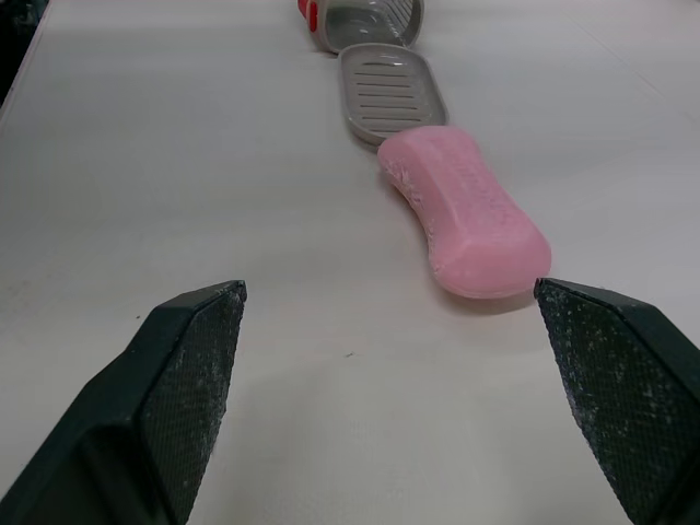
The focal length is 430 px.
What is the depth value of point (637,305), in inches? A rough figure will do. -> Estimated at 3 inches.
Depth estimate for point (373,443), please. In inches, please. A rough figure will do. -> Roughly 5 inches from the viewpoint.
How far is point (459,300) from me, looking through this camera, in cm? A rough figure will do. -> 17 centimetres.
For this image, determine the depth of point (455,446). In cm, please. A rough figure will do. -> Depth: 13 centimetres.
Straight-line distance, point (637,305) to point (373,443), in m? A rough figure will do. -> I get 0.08 metres.
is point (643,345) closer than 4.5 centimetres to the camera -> No.
